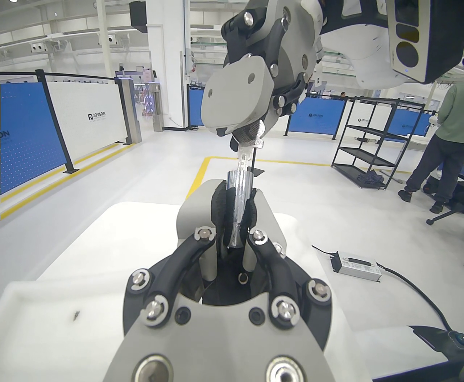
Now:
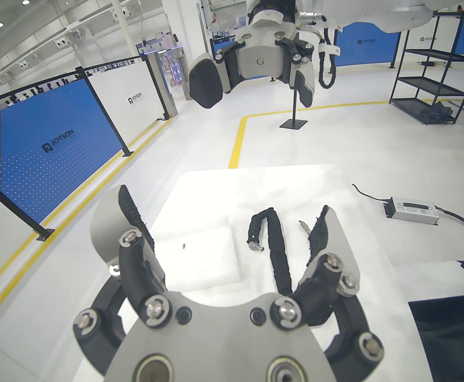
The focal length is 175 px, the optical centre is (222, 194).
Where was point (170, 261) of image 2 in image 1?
[47, 340]
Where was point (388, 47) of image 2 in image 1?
[331, 123]
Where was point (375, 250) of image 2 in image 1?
[341, 331]
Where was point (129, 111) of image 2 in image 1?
[86, 127]
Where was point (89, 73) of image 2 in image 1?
[53, 80]
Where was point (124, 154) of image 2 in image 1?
[67, 170]
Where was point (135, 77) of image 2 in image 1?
[103, 96]
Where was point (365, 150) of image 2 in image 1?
[312, 204]
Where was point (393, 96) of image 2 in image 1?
[335, 161]
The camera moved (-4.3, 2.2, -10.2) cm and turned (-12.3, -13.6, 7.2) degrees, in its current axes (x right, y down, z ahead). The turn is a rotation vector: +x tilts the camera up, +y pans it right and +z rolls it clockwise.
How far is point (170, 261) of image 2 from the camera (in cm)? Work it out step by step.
Match in image 1: (47, 340)
Lens distortion: too large to triangulate
Depth by eye ≈ 42.1 cm
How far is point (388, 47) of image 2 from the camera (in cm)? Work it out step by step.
Match in image 1: (331, 123)
Lens distortion: too large to triangulate
Depth by eye ≈ 341.8 cm
